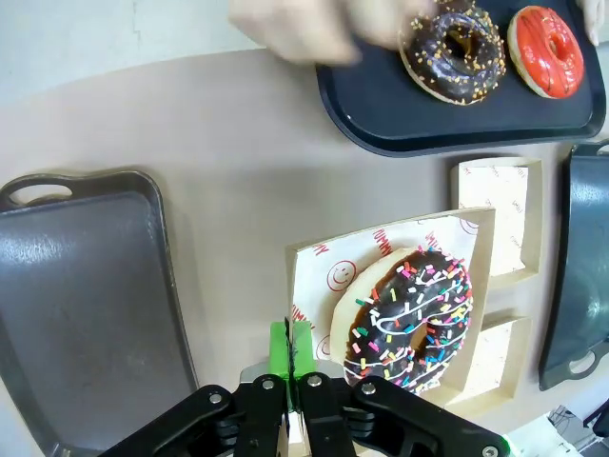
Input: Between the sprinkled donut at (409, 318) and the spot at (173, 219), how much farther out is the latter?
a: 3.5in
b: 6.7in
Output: b
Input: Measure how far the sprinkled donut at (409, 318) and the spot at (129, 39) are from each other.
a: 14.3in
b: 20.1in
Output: a
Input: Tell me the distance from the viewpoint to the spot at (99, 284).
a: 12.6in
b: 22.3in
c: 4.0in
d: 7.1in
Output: a
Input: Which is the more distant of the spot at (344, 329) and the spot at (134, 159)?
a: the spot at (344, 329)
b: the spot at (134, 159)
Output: b
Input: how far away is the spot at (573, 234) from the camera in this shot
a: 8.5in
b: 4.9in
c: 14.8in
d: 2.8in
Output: c
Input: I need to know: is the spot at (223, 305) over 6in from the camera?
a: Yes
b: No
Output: a
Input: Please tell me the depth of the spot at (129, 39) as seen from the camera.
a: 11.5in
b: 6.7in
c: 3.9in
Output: a
